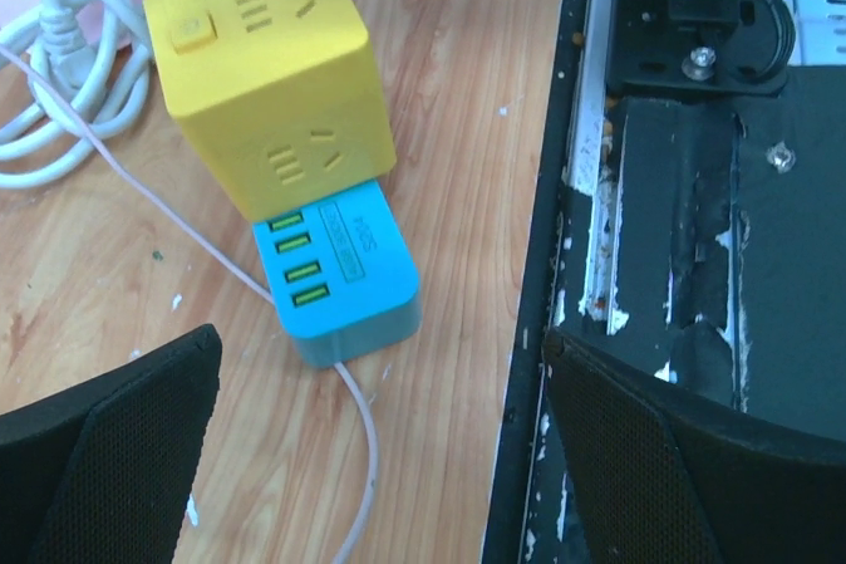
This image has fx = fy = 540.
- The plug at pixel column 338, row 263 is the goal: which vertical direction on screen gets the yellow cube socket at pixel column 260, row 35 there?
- Down.
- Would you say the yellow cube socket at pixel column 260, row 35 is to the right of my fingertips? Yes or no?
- No.
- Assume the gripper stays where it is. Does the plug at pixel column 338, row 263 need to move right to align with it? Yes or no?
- Yes.
